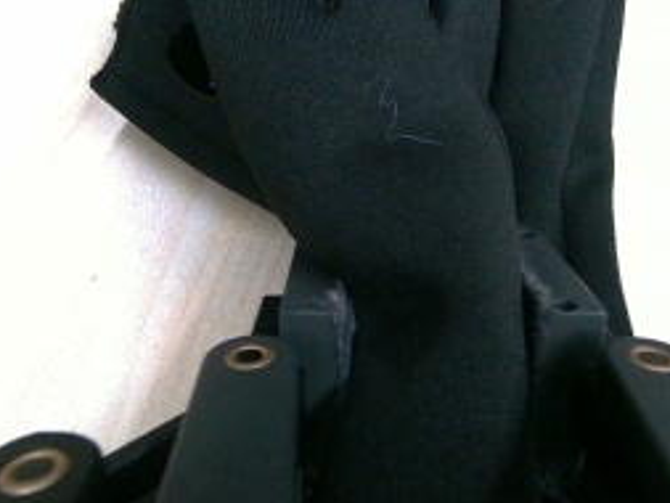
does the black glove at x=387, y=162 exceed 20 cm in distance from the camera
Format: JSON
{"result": false}

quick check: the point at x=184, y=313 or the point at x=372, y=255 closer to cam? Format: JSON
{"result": "point at x=372, y=255"}

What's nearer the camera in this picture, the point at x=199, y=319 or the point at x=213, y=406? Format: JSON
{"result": "point at x=213, y=406"}

